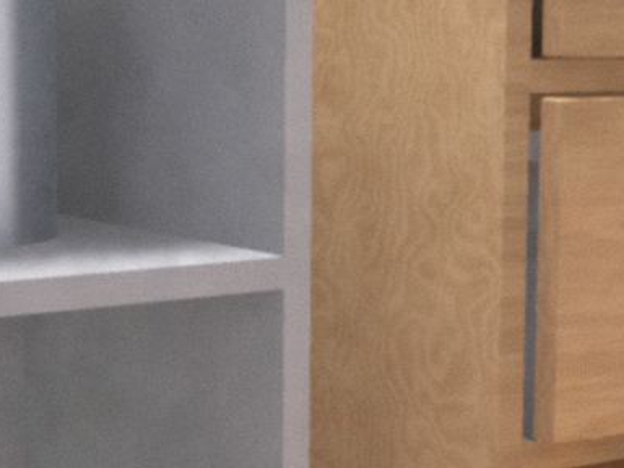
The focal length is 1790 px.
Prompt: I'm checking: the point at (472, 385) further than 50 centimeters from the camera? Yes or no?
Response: yes

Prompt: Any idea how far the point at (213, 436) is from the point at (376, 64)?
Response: Close to 17.2 centimeters.

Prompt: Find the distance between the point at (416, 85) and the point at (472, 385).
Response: ~12.6 centimeters

